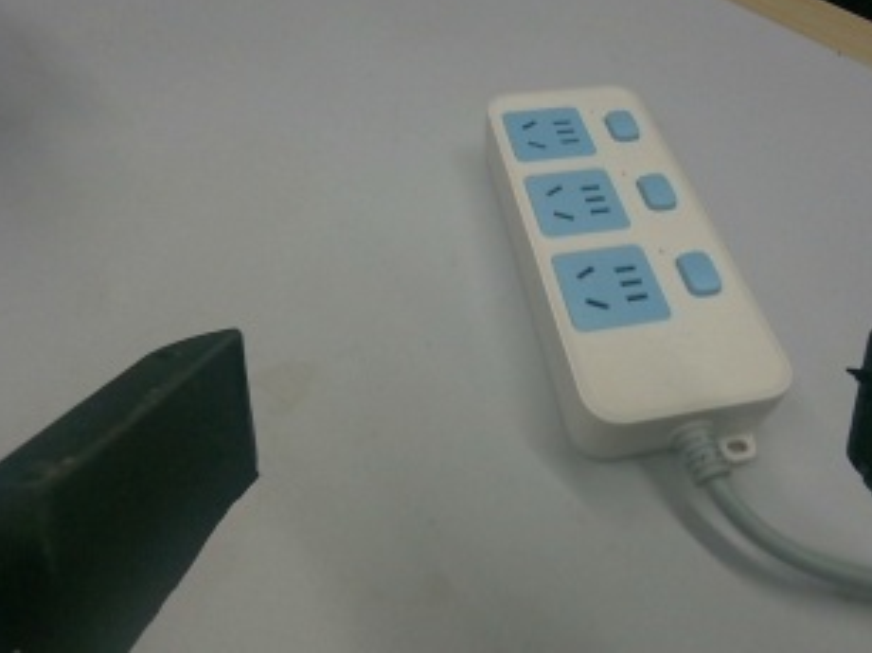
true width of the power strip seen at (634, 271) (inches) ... 2.9
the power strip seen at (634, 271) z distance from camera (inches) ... 8.5
